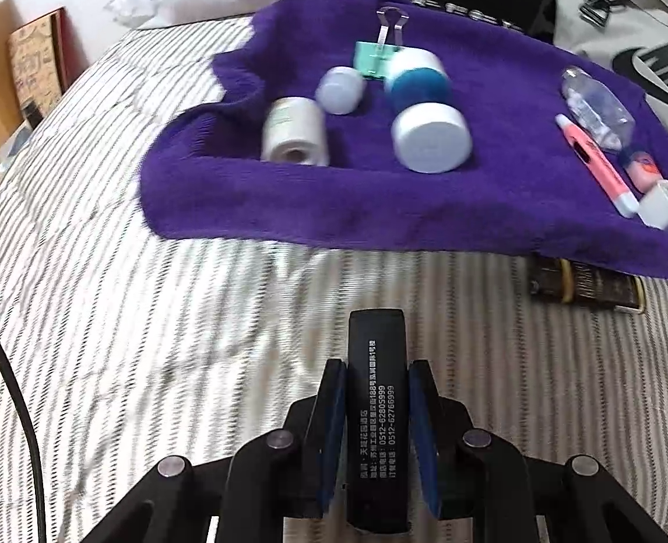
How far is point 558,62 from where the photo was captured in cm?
22.7

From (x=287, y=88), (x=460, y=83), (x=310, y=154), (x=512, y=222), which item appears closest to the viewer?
(x=512, y=222)

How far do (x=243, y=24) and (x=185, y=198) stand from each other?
0.794 ft

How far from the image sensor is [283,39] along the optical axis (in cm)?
20.5

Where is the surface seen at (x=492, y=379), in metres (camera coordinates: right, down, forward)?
(0.063, 0.044, 0.129)

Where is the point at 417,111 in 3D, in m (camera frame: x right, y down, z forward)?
(0.036, -0.074, 0.149)

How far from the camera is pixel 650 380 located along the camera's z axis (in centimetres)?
12.6

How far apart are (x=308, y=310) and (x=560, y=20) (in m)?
0.40

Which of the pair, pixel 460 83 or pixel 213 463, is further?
pixel 460 83

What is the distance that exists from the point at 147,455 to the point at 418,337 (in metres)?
0.12

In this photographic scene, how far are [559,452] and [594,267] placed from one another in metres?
0.09

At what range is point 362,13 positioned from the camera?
0.22 meters

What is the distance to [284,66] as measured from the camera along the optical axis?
0.662 ft

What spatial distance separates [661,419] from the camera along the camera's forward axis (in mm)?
114

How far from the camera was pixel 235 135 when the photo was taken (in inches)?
5.74

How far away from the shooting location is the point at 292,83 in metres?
0.20

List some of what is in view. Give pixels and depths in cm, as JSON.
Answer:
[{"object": "binder clip", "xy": [382, 50], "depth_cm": 20.4}, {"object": "bottle", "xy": [597, 108], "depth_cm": 19.4}, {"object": "striped woven bedsheet", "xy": [148, 342], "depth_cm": 13.2}, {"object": "purple towel", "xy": [411, 219], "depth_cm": 13.5}, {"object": "white jar", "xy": [431, 137], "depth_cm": 15.3}, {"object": "black bar", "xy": [379, 417], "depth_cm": 10.9}]

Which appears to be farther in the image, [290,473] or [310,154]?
[310,154]
